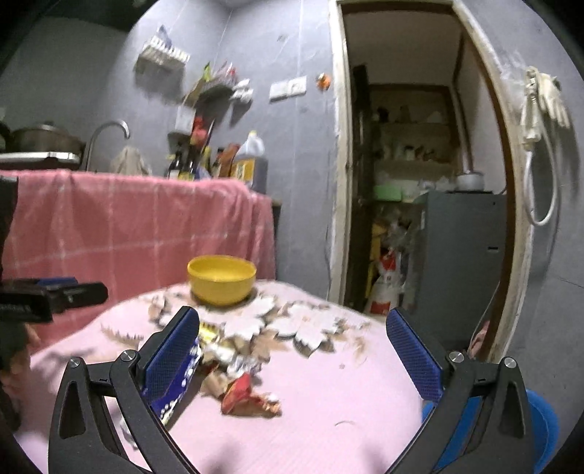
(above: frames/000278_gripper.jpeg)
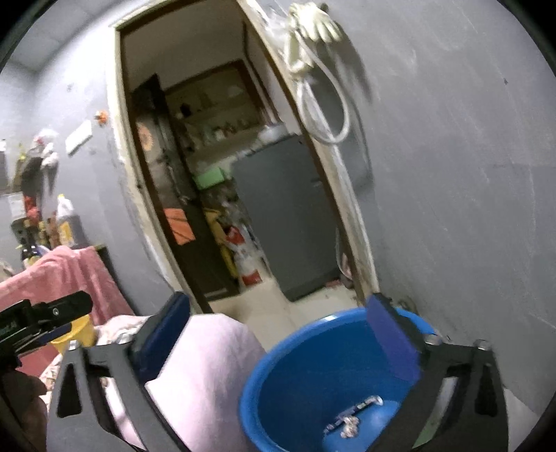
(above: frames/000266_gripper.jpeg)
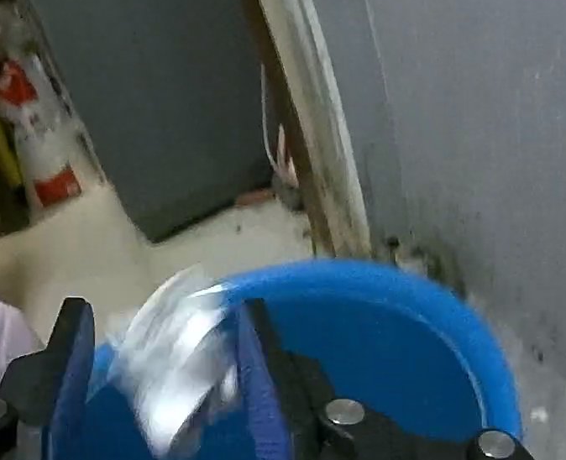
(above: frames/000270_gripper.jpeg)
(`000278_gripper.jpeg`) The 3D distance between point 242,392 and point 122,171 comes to 33.1 inches.
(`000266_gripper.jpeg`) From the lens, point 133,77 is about 46.5 inches away.
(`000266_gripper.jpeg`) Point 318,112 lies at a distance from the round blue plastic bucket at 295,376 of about 30.6 inches.
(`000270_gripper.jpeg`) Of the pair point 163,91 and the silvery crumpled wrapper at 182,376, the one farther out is point 163,91.
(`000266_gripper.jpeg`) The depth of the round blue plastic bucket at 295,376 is 12.3 inches.
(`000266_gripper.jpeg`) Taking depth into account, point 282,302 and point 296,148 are 35.2 inches apart.
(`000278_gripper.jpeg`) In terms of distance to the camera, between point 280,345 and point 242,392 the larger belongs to point 280,345.
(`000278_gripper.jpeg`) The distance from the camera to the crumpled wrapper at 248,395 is 6.3 inches.
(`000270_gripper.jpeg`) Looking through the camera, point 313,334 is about 13.2 inches away.
